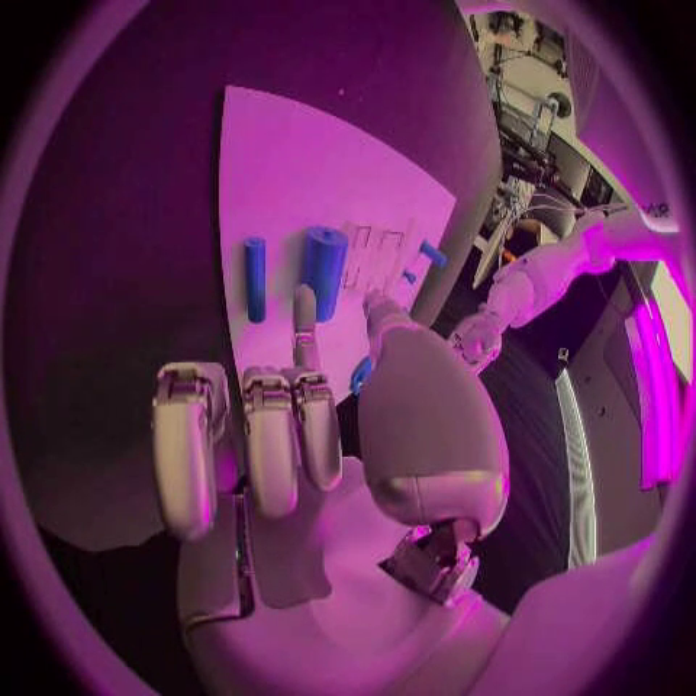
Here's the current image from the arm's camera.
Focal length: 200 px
how far is the spot at (228, 316) from the spot at (234, 150) in real life
I need it in centimeters. Leave out the unit. 9.3
how far is the spot at (376, 229) from the spot at (377, 257) in real life
I need it in centimeters. Leave out the unit. 3.0
how far is the spot at (351, 329) from the spot at (354, 203) in real life
I need it in centimeters. Leave out the unit. 14.7
